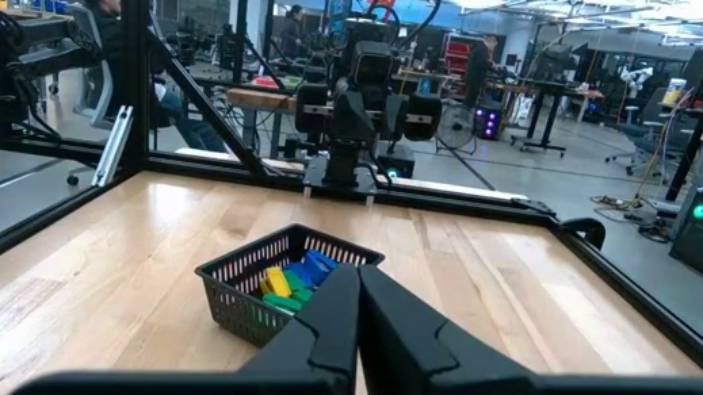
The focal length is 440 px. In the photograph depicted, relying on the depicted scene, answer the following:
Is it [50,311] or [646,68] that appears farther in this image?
[646,68]

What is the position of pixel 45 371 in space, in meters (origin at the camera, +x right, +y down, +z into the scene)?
(-0.219, 0.124, 0.292)

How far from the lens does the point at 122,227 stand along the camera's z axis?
525mm

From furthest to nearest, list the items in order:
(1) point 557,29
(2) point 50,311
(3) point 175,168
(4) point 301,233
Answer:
(1) point 557,29 > (3) point 175,168 > (4) point 301,233 > (2) point 50,311

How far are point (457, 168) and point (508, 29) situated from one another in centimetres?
183.3

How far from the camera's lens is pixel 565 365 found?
0.410 meters

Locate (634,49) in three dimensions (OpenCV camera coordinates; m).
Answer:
(2.779, -1.459, 4.563)

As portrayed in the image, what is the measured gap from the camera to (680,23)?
440.4 cm

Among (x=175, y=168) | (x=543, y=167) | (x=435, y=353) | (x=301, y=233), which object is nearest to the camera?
(x=435, y=353)

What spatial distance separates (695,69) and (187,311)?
14.031ft

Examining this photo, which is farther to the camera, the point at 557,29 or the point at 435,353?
the point at 557,29

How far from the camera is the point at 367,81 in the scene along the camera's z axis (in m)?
0.582

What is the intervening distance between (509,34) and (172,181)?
4606 millimetres

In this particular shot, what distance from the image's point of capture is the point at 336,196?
0.752 meters

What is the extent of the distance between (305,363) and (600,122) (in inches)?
217.53

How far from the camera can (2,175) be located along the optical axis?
8.124 feet

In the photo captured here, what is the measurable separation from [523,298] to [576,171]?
4355mm

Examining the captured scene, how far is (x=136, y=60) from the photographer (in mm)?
686

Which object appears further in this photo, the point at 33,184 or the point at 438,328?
the point at 33,184

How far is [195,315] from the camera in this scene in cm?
38.6

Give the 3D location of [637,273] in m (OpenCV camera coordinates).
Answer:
(1.637, 0.442, 2.625)

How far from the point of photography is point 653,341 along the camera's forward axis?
478 mm

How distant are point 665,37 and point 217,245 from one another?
5300 millimetres
